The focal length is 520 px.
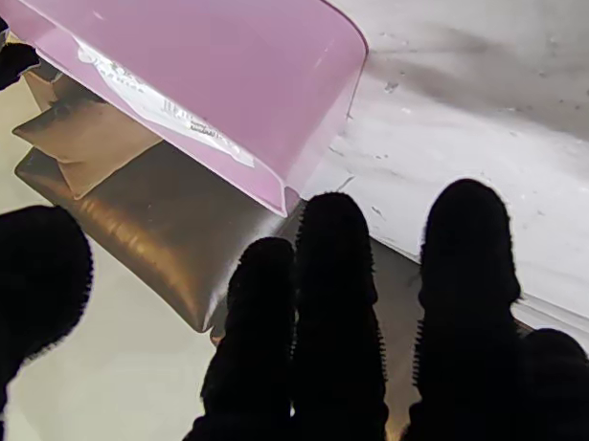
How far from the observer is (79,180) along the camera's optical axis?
0.705 m

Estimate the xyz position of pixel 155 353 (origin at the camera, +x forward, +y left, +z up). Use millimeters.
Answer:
(558, 146, -142)

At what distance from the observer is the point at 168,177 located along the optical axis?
0.664 m

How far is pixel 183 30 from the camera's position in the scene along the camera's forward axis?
0.569 ft

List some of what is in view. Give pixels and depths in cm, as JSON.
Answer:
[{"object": "pink wall", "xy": [149, 17], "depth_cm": 17.4}]

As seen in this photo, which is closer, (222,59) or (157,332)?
(222,59)

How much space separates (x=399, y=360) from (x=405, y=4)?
386 mm

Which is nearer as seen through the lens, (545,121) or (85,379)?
(545,121)

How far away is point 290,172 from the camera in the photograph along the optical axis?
17.3 cm

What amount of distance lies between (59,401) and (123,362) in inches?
3.08

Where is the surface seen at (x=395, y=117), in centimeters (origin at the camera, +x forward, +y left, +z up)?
(22.9, -4.4, 4.5)

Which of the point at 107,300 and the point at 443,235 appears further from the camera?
the point at 107,300

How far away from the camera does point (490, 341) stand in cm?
8.9

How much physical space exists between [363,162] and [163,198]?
0.388 meters

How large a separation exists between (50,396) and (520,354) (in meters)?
0.589

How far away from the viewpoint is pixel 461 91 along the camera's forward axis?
17.7 centimetres

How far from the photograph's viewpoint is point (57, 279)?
7.9 centimetres

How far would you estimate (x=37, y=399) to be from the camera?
0.569m
